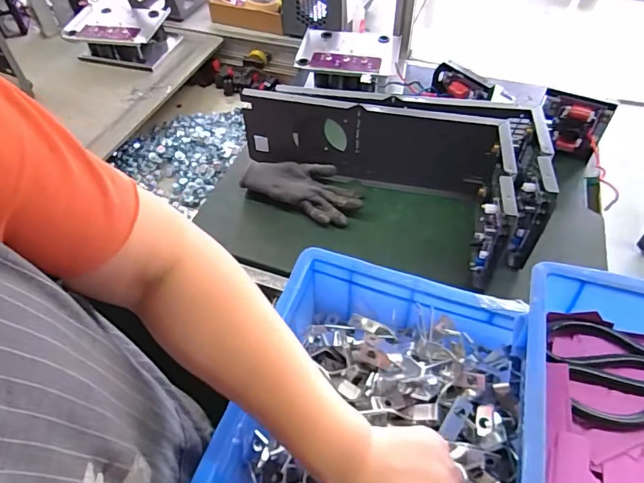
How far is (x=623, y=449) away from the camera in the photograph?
35.0 centimetres

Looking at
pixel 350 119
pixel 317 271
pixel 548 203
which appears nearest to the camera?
pixel 317 271

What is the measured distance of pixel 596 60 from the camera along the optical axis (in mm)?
1152

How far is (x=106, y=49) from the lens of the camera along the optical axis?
39.30 inches

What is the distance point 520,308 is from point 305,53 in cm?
66.7

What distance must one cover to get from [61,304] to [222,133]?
74.2cm

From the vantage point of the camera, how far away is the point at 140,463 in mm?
312

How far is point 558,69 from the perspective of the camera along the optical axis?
1.159 m

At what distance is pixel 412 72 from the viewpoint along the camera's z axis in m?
0.993

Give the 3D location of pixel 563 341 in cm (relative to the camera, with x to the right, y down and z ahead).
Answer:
(20.7, 8.3, 42.0)

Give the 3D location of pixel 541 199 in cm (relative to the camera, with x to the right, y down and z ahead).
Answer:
(27.0, -5.4, 58.2)

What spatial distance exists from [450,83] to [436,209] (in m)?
0.232

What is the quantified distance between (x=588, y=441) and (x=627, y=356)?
0.089m

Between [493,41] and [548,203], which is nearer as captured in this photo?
[548,203]

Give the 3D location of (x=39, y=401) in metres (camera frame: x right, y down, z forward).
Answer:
(-0.129, 0.072, 0.219)

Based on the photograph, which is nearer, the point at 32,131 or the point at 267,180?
the point at 32,131

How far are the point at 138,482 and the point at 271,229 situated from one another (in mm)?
458

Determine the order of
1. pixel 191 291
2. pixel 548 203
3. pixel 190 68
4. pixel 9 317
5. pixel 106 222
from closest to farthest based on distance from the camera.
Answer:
pixel 9 317, pixel 106 222, pixel 191 291, pixel 548 203, pixel 190 68

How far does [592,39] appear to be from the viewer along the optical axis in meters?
1.171

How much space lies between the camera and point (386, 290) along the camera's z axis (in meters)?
0.497

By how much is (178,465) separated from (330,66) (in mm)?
723

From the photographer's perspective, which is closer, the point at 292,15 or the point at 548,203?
the point at 548,203

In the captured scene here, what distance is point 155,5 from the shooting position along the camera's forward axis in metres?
1.101
